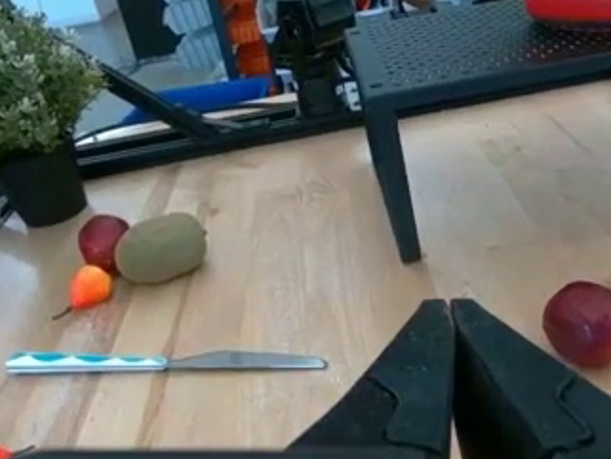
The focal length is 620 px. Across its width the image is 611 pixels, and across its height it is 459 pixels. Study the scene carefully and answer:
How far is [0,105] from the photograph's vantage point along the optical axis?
57.2 centimetres

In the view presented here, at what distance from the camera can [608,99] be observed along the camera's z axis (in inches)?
26.09

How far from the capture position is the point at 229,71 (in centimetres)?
301.6

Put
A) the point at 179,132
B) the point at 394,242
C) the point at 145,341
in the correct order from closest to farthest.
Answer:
the point at 145,341 → the point at 394,242 → the point at 179,132

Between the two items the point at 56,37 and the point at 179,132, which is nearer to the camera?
the point at 56,37

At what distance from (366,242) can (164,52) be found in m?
4.75

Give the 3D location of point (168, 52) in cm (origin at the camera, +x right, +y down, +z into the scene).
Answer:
(-104.1, -137.6, 491.1)

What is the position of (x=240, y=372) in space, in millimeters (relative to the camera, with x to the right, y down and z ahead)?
(-40, 92, 408)

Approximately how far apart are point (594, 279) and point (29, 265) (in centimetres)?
49.9

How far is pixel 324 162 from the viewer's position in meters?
0.68

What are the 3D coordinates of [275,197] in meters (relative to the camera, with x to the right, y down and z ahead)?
(-0.028, -0.033, 0.625)

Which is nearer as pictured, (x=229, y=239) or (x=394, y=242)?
(x=394, y=242)

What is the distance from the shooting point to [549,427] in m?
0.06

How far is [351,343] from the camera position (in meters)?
0.41

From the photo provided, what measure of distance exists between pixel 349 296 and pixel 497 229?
0.14 metres

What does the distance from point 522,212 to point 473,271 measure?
92 mm

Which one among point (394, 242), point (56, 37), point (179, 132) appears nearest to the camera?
point (394, 242)

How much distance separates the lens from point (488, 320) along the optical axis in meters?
0.09

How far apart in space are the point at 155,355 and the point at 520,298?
25.6cm

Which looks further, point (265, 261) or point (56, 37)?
point (56, 37)

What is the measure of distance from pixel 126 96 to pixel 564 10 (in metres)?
0.49

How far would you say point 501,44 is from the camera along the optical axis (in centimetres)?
44.9

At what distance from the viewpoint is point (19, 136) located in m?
0.58
